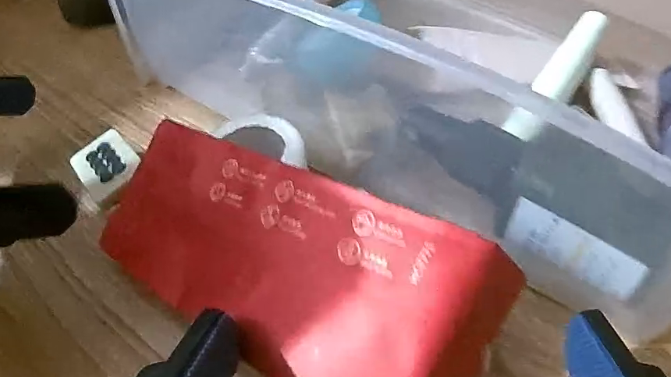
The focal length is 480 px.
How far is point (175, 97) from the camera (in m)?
0.210
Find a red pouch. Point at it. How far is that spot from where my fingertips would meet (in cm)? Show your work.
Where the fingertips would meet: pixel (402, 325), depth ≈ 12.9 cm
Red pouch: pixel (370, 306), depth ≈ 11.2 cm
Ahead = object depth - fingertip depth = 11.2 - 12.9 = -1.7 cm
Right of the fingertips ≈ -0.8 cm
Down from the fingertips ≈ -1.0 cm
Distance = √(ahead² + right² + down²) = √((-1.7)² + (-0.8)² + (-1.0)²) = 2.1 cm
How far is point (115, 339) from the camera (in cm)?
13.5
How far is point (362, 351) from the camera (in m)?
0.107
